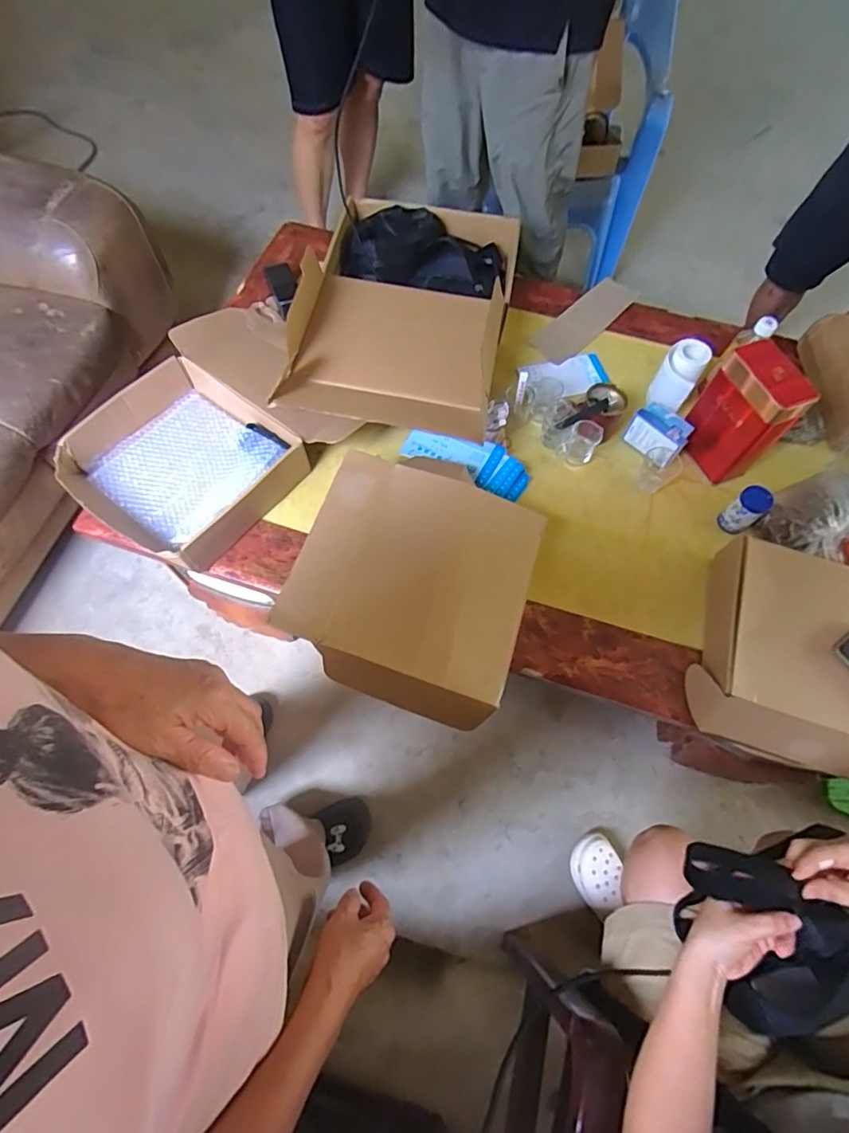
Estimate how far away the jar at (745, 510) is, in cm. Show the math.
Edges: (724, 532), (768, 489)
Actual size ≈ 10.5 cm
Size in the image = √((768 - 724)² + (532 - 489)²) = 62 px
Focal length ≈ 520 px
Distance = focal length × actual size / size in the image = 520 × 10.5 / 62 = 88.1 cm
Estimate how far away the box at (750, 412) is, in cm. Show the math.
Edges: (792, 359), (692, 459)
Actual size ≈ 24.3 cm
Size in the image = √((792 - 692)² + (459 - 359)²) = 141 px
Distance = focal length × actual size / size in the image = 520 × 24.3 / 141 = 89.6 cm
